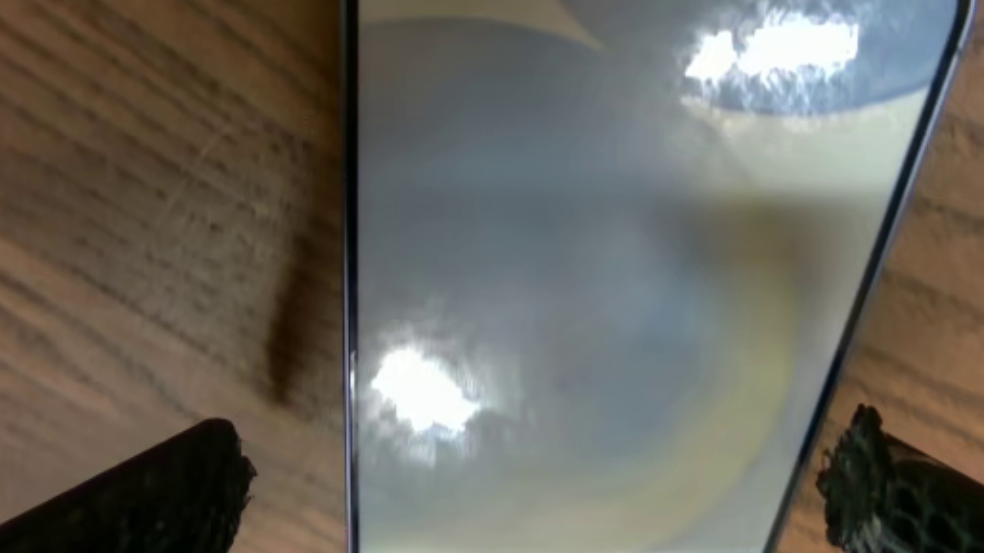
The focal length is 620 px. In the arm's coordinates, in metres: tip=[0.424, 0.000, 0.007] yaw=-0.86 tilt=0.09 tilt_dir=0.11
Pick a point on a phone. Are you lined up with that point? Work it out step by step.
Phone: at (644, 236)
Where the gripper would land: (541, 422)
Error right in the picture ~ 0.014 m
Error up in the picture ~ 0.034 m
Picture right, in the arm's axes = (cos(yaw), sin(yaw)) = (cos(-0.86), sin(-0.86)) = (0.652, -0.758)
Picture up, in the arm's axes = (-sin(yaw), cos(yaw)) = (0.758, 0.652)
Move = error right * picture right + error up * picture up = 0.014 * (0.652, -0.758) + 0.034 * (0.758, 0.652) = (0.035, 0.012) m
New position = tip + move = (0.424, 0.000) + (0.035, 0.012) = (0.459, 0.012) m
Distance to move = sqrt(0.035**2 + 0.012**2) = 0.037 m
Lined up (within 0.02 m)? 0.037 >= 0.02, so no
